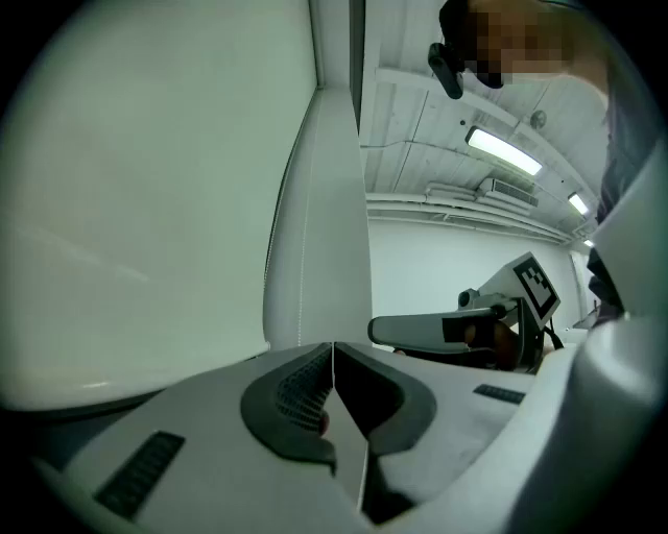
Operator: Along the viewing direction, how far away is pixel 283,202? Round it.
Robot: 0.40 m
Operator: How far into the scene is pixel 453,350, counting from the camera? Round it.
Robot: 0.11 m
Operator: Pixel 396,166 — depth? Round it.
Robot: 1.78 m
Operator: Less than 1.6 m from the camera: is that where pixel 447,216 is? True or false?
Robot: false
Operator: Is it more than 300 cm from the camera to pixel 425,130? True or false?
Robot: false
